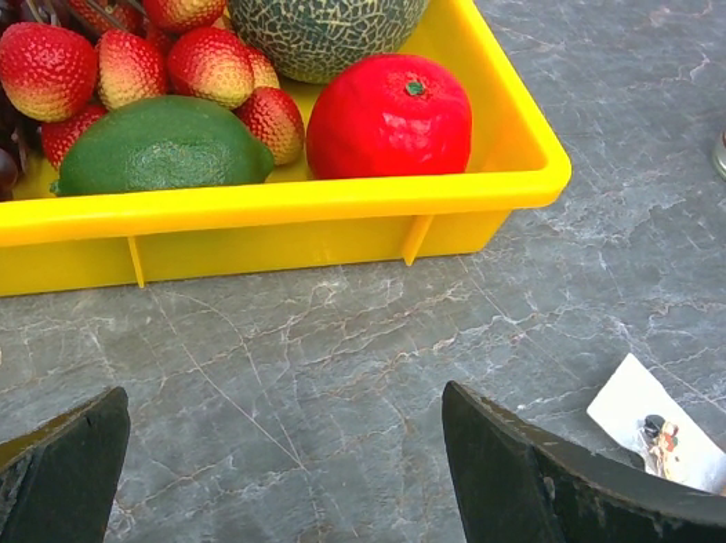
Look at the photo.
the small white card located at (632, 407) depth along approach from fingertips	4.4 cm
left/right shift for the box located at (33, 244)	Left: 9.6 cm
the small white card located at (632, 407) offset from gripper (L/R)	Right: 15.1 cm
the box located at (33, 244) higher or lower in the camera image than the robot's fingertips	Higher
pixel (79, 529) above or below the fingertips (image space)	Below
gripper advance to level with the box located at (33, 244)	7.8 cm
